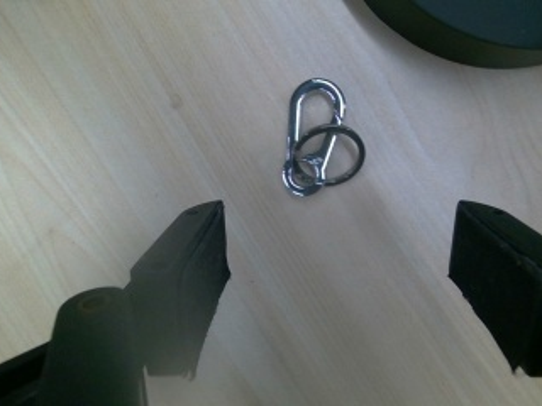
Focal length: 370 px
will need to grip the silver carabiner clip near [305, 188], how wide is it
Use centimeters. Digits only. 3.1
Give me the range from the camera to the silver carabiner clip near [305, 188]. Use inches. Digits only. 6.2
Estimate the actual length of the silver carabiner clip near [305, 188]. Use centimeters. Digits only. 4.4
